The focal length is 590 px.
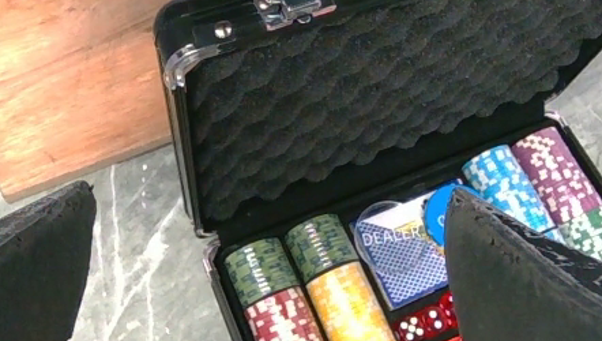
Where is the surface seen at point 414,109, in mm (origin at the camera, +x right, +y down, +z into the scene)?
(75, -40, 387)

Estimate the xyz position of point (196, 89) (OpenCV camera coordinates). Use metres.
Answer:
(-0.044, -0.035, 0.249)

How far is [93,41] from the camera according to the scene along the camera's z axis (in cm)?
46.5

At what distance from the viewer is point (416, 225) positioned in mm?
420

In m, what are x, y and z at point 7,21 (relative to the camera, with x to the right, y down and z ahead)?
(-0.238, -0.121, 0.463)

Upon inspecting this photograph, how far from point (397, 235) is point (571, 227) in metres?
0.13

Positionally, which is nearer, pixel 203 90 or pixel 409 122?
pixel 203 90

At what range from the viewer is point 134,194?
43.4cm

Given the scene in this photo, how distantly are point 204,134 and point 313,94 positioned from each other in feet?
0.20

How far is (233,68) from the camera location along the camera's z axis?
0.24m

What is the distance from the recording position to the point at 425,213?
16.58 inches

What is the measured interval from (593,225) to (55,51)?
427 mm

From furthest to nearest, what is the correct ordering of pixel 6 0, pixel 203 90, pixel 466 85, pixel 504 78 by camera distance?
1. pixel 6 0
2. pixel 504 78
3. pixel 466 85
4. pixel 203 90

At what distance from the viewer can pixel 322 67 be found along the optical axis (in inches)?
11.09

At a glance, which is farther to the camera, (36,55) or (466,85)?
(36,55)

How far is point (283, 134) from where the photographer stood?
0.33 m

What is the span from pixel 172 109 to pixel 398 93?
0.15 m

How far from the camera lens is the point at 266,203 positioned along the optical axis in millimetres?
398

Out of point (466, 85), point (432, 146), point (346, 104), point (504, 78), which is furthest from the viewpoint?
point (432, 146)

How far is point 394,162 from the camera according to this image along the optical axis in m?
0.43

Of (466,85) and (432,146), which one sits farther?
(432,146)

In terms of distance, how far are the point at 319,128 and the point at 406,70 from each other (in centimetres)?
6.1

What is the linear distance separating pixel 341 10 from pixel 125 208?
0.27 m
